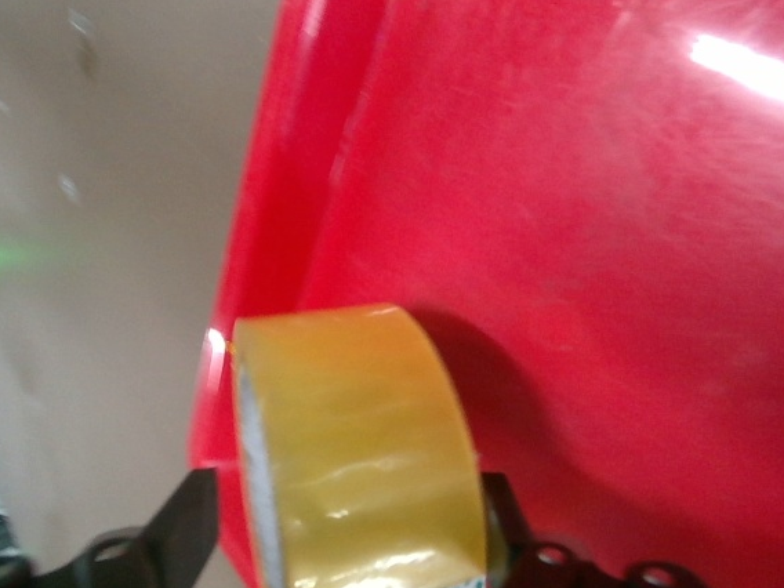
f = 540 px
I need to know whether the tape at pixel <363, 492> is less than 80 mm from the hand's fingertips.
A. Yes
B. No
A
